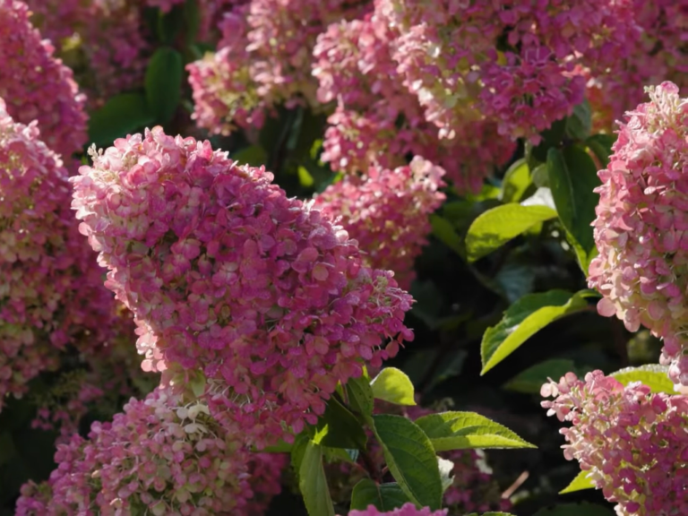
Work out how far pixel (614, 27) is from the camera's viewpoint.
123.5 centimeters
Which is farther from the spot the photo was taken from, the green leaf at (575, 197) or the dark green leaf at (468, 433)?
the green leaf
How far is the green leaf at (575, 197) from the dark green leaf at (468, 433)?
25.8 centimeters
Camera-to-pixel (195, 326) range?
97.5 centimeters
